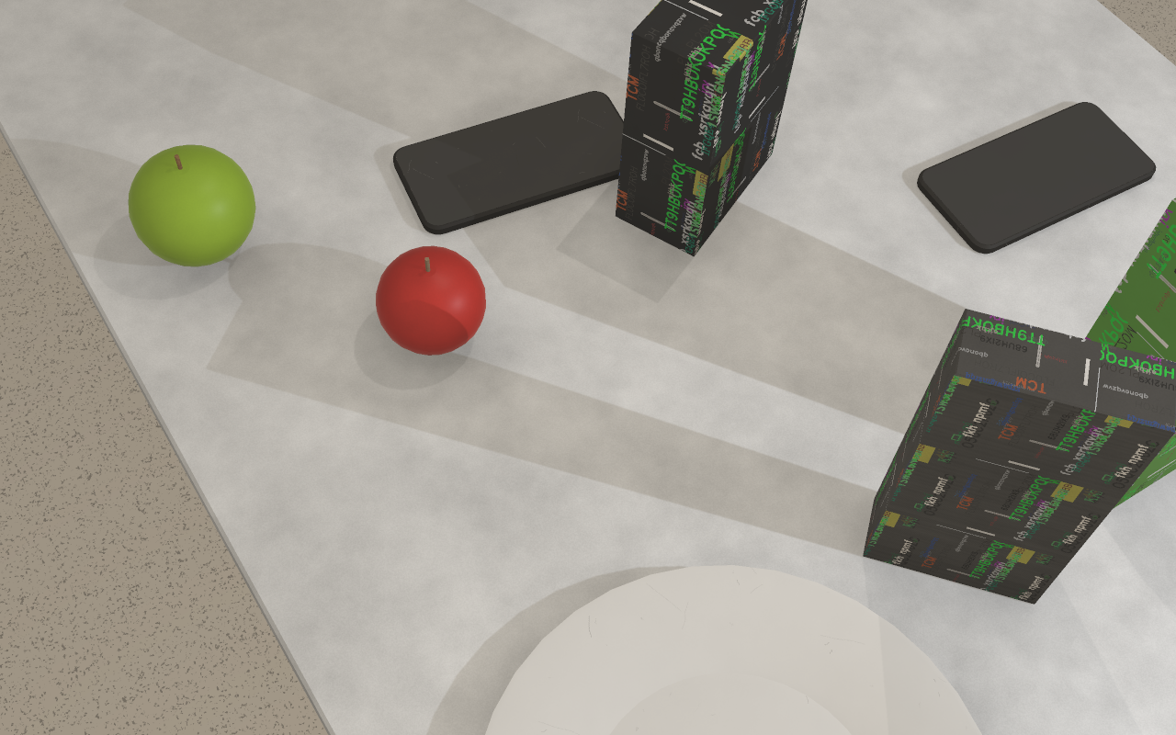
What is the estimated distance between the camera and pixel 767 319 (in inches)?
31.45

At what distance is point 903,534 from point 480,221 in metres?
0.325

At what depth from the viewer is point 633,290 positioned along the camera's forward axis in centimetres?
80.6

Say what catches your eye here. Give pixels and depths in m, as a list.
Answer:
- box (1018, 455): 0.597 m

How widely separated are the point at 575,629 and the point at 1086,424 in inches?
10.46

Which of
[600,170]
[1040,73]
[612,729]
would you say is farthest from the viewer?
[1040,73]

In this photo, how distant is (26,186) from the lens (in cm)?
166.2

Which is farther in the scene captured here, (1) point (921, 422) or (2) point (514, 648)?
(2) point (514, 648)

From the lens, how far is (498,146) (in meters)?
0.855

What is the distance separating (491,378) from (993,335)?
0.995ft

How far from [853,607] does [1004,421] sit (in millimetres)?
150

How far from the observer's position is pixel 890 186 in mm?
860

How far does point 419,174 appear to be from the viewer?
33.05 inches

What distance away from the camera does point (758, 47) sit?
0.720 m

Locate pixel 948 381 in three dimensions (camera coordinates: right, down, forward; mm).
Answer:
(156, 6, 573)

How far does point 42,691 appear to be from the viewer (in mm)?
1312

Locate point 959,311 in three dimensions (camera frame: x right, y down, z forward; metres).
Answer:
(0.227, -0.034, 0.808)

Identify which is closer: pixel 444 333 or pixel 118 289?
pixel 444 333
